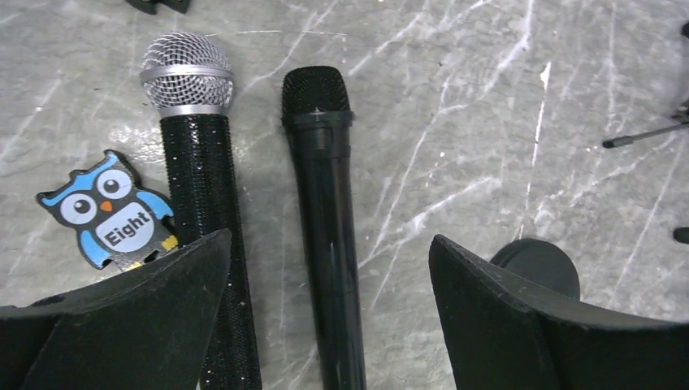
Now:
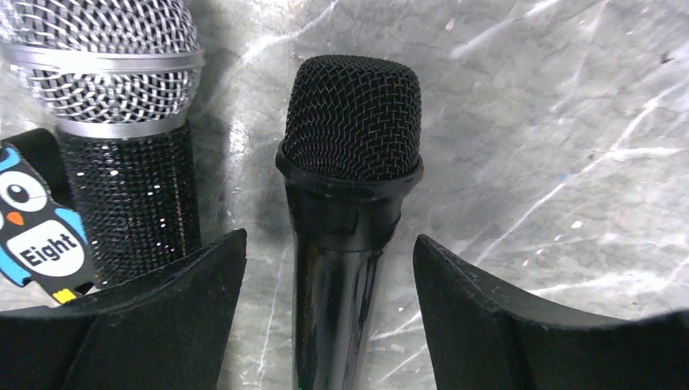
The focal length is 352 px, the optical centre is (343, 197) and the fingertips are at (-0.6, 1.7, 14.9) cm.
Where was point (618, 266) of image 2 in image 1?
[473, 175]
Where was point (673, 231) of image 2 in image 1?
[488, 148]
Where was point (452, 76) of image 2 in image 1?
[353, 84]
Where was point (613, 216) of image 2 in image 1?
[457, 145]
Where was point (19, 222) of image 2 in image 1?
[109, 208]
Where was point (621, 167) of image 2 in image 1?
[448, 117]
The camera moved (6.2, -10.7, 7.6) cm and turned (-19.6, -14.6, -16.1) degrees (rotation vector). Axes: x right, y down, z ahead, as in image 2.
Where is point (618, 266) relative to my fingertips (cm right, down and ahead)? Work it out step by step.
Same point in image 1: (473, 175)
Lens distortion: small
Without the rotation = (473, 175) rotated by (19.6, 14.6, 16.1) degrees = (623, 96)
Parallax in y = 96 - 266 = -170 px
Pixels from centre = 96 - 197 = -101 px
Depth = (focal length * move down - pixels from centre * move ahead) / parallax = (352 * (-10.7) - (-101) * 7.6) / (-170) = (-3766.4 - (-767.6)) / (-170) = -2998.8 / (-170) = 17.6 cm
Right of the camera ~ 14.0 cm
Down from the camera ~ 3.5 cm
Offset = (right, down, depth) - fingertips = (14.0, 3.5, 17.6) - (-0.6, 1.7, 14.9) = (14.6, 1.8, 2.7) cm
Between the fingers? no
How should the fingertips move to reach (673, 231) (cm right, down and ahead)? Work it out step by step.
Same point in image 1: (488, 148)
Lens distortion: small
Without the rotation = (488, 148) rotated by (19.6, 14.6, 16.1) degrees = (662, 66)
Parallax in y = 66 - 231 = -165 px
Pixels from centre = 66 - 197 = -131 px
Depth = (focal length * move down - pixels from centre * move ahead) / parallax = (352 * (-10.7) - (-131) * 7.6) / (-165) = (-3766.4 - (-995.6)) / (-165) = -2770.8 / (-165) = 16.8 cm
Right of the camera ~ 16.0 cm
Down from the camera ~ 1.7 cm
Offset = (right, down, depth) - fingertips = (16.0, 1.7, 16.8) - (-0.6, 1.7, 14.9) = (16.6, 0.0, 1.9) cm
Between the fingers? no
